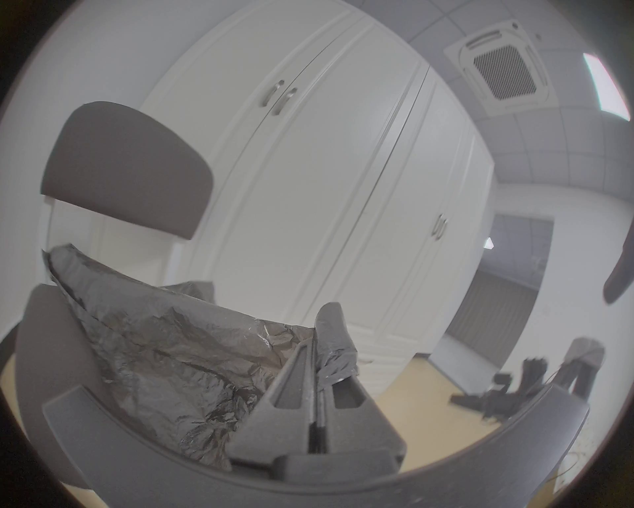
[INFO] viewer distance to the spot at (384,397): 0.942m
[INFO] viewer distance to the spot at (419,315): 0.769m
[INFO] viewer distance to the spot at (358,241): 0.557m
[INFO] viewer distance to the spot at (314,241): 0.513m
